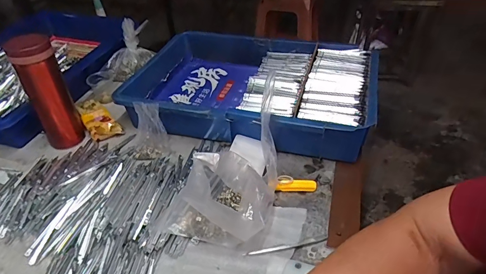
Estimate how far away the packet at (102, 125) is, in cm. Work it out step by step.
Opposite edges: (91, 138), (121, 126)
Physical size ≈ 6.0 cm
Size in the image = sqrt((121 - 91)^2 + (138 - 126)^2) = 32 px
Focal length ≈ 340 px
Distance from the camera = focal length * physical size / size in the image = 340 * 6.0 / 32 = 63.8 cm
